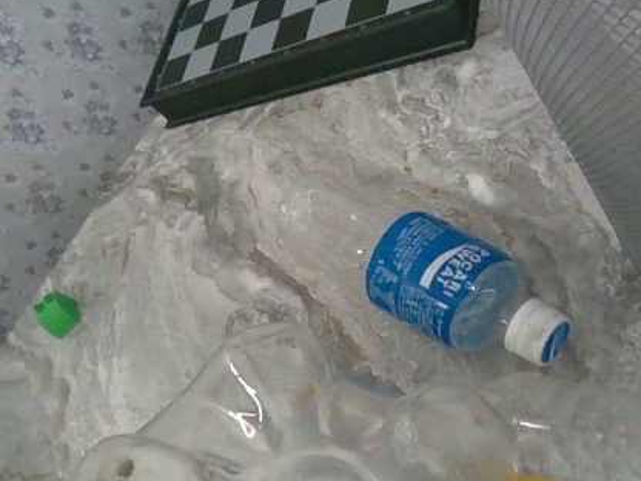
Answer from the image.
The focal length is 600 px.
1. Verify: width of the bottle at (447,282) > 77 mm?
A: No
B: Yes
A
